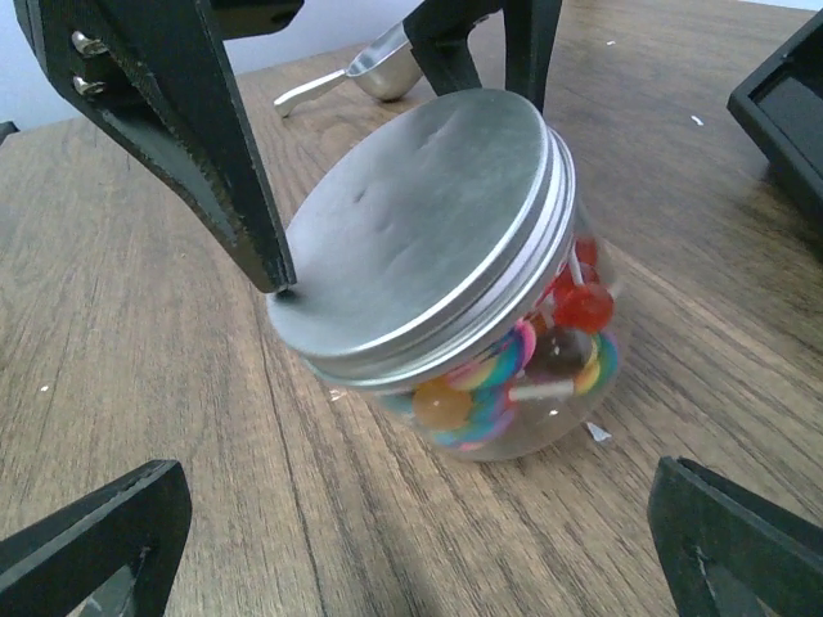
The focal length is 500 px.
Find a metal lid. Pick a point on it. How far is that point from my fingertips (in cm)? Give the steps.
Where the fingertips would meet: pixel (417, 489), depth ≈ 9.5 cm
Metal lid: pixel (430, 237), depth ≈ 10.9 cm
Ahead = object depth − fingertip depth = 10.9 − 9.5 = 1.4 cm
Right of the fingertips ≈ 0.3 cm
Down from the fingertips ≈ -5.0 cm
Total distance = √(ahead² + right² + down²) = √(1.4² + 0.3² + (-5.0)²) = 5.2 cm
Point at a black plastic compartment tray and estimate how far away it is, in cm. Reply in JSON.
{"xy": [776, 106], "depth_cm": 22.8}
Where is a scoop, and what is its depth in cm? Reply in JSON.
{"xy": [383, 70], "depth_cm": 37.6}
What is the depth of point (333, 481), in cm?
15.5
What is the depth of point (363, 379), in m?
0.109
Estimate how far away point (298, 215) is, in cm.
14.9
